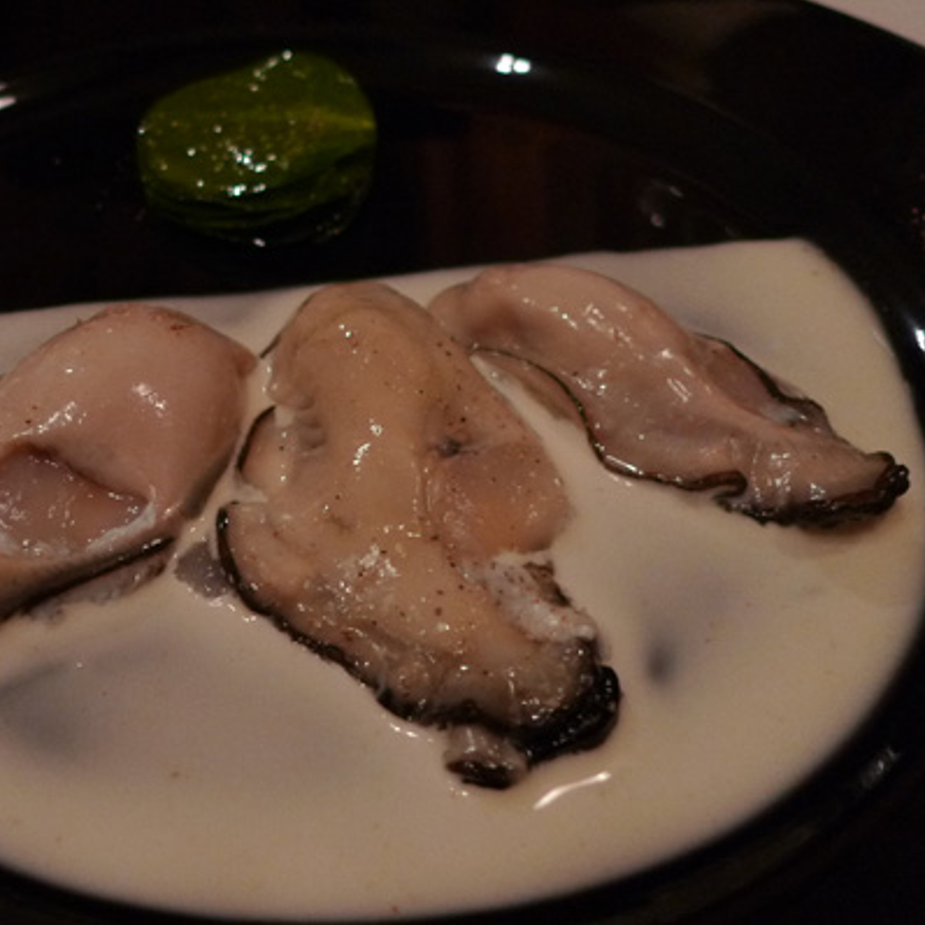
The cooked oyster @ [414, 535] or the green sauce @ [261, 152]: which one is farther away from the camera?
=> green sauce
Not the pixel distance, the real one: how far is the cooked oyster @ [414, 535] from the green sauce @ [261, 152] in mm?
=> 80
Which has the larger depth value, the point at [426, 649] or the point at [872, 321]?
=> point at [872, 321]
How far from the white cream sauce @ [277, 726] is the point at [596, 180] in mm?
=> 111
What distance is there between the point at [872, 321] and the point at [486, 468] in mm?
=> 65
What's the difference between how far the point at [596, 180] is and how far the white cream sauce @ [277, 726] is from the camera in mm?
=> 68
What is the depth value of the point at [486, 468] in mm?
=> 201
